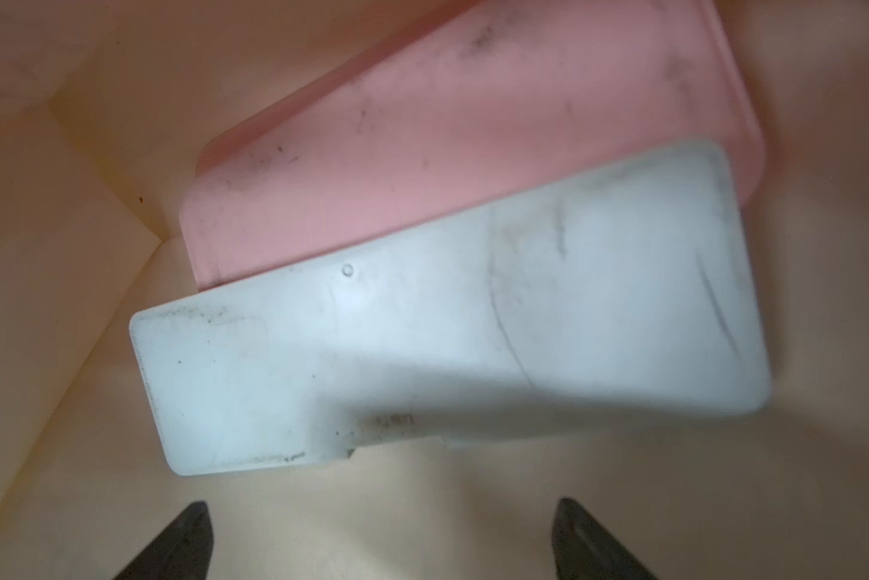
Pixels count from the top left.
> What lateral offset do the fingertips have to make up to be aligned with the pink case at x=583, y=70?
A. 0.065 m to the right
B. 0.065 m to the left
A
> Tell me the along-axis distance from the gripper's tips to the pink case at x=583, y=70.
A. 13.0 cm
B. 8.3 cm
B
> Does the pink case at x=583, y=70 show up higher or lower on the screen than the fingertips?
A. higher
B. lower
A
